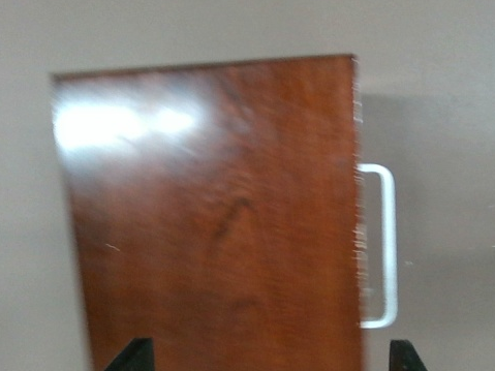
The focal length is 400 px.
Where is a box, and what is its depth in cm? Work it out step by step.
Pixel: (211, 237)
Edges: (76, 254), (360, 246)
Span in pixels = sqrt((360 - 76)**2 + (254 - 246)**2) = 284 px
Actual span ~ 25.2 cm
Distance from the camera = focal length * actual span / span in pixels = 400 * 25.2 / 284 = 35.5 cm
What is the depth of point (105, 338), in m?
0.367
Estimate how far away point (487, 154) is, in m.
0.533
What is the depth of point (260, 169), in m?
0.336
